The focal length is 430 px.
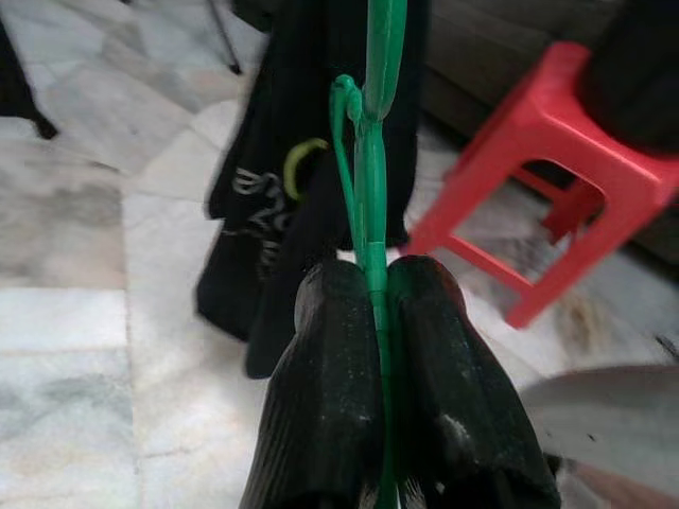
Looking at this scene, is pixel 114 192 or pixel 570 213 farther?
pixel 570 213

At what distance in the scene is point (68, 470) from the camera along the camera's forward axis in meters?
0.662

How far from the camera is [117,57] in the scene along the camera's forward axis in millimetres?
1116

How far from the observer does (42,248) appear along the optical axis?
82.6 cm

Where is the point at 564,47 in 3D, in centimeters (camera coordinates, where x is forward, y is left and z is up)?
(76.1, -39.5, 37.0)

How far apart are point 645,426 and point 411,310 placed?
0.322 metres

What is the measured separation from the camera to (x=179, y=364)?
0.774 metres

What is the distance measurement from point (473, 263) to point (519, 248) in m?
0.250

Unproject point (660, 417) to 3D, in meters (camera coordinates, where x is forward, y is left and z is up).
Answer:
(0.291, -0.215, -0.110)

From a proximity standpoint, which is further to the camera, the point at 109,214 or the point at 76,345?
the point at 109,214

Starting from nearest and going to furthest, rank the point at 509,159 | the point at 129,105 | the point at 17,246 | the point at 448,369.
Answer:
the point at 448,369 → the point at 509,159 → the point at 17,246 → the point at 129,105

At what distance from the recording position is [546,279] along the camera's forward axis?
81.9 centimetres

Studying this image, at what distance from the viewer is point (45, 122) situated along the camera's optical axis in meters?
0.889

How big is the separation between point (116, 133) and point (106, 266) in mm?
350

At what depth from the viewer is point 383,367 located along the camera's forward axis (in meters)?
0.075

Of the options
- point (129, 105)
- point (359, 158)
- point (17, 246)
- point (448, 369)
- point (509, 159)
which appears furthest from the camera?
point (129, 105)

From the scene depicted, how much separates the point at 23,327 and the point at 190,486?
1.319 feet

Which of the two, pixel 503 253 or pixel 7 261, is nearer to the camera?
pixel 7 261

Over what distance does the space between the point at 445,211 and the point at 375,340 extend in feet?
2.636

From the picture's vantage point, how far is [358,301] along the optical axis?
3.04 inches

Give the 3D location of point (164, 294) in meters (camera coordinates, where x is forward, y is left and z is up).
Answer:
(0.831, 0.343, -0.076)

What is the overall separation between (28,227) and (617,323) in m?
1.302

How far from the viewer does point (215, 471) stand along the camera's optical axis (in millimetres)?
710
